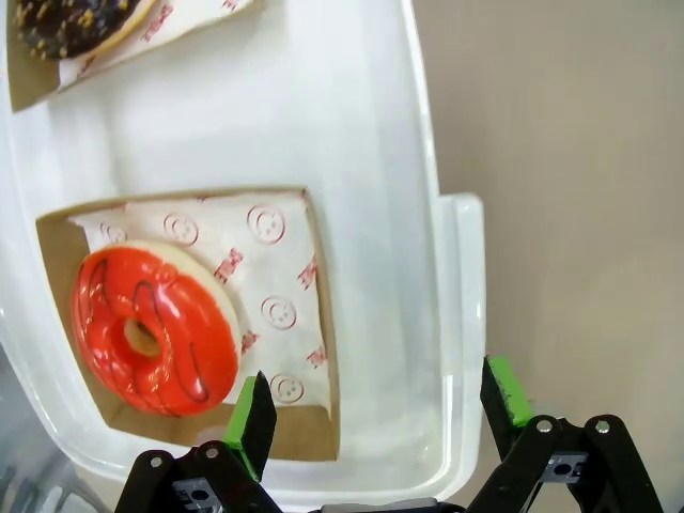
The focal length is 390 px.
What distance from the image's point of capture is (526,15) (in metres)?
0.131

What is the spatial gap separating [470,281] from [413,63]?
0.086m

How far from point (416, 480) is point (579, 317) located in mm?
127

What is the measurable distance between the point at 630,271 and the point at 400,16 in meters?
0.166

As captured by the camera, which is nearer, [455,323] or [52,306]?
[455,323]

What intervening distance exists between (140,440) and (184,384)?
112mm

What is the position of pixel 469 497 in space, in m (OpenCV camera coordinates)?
(0.089, 0.163, 0.223)

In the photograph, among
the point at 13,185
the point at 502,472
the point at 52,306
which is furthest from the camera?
the point at 52,306

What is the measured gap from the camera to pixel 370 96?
14.3cm

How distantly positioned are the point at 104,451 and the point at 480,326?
0.277 meters

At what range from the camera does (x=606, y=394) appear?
0.188 meters

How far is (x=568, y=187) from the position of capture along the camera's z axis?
0.504 ft

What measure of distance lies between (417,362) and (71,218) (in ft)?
0.619

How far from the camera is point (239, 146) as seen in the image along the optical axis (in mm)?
156

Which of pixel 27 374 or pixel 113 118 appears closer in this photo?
pixel 113 118

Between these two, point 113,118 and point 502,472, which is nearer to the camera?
point 502,472

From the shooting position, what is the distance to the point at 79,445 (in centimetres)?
23.0

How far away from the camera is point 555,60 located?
0.136m

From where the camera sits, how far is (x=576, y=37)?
5.13 inches

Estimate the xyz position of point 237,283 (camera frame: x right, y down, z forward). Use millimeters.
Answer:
(-48, 10, 176)

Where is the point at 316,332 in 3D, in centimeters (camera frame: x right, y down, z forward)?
(-1.1, 3.4, 17.9)

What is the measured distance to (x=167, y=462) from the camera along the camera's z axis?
89mm

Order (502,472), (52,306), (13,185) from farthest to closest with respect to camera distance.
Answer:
(52,306) → (13,185) → (502,472)
